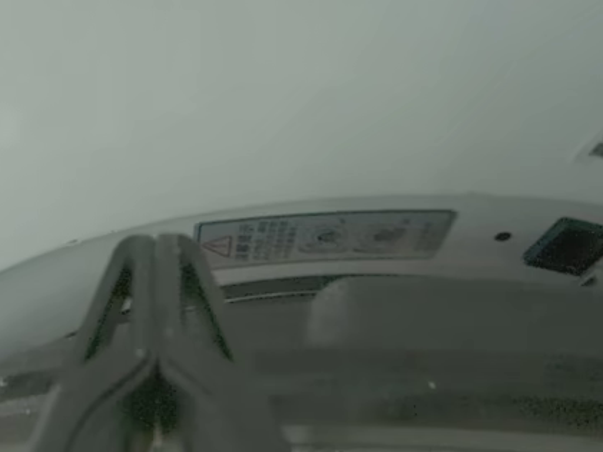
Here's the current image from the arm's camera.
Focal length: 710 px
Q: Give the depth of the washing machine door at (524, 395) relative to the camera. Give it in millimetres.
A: Roughly 178 millimetres
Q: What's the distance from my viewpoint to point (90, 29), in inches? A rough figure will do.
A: Roughly 6 inches
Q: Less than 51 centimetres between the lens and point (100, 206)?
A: Yes
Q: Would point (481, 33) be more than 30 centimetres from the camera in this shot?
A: No
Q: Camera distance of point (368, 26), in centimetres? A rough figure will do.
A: Roughly 17 centimetres
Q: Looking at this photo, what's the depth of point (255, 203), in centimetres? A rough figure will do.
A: Roughly 21 centimetres
